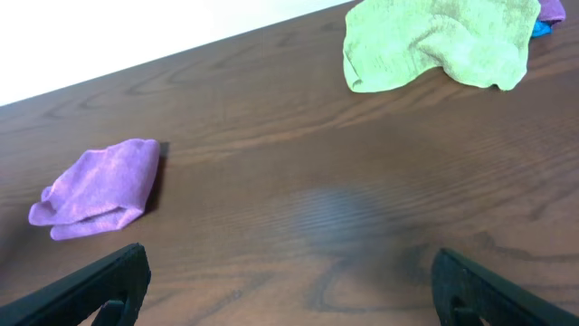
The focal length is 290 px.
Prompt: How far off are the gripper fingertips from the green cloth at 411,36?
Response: 42.0 cm

